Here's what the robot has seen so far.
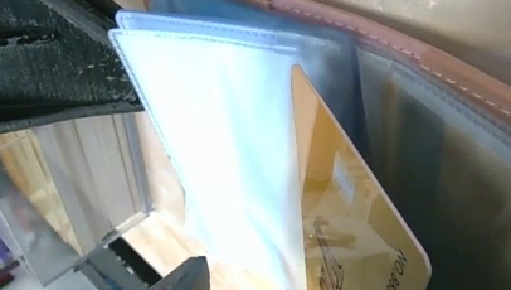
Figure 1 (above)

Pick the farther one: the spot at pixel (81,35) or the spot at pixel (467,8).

the spot at pixel (81,35)

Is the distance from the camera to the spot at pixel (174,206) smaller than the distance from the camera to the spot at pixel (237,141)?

no

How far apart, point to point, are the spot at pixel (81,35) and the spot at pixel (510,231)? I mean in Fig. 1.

116 mm

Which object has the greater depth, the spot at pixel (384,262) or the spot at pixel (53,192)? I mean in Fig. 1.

the spot at pixel (53,192)

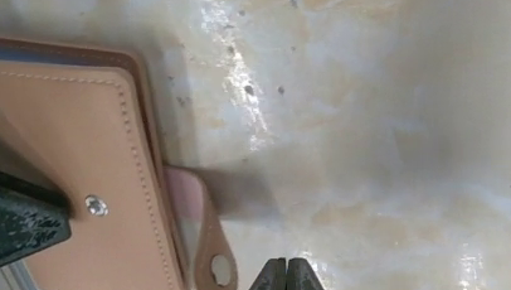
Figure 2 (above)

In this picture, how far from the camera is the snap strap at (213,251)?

186 mm

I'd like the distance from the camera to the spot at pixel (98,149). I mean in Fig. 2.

174 mm

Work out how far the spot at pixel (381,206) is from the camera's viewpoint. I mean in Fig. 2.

162 mm

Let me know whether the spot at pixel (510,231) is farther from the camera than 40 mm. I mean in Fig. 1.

yes

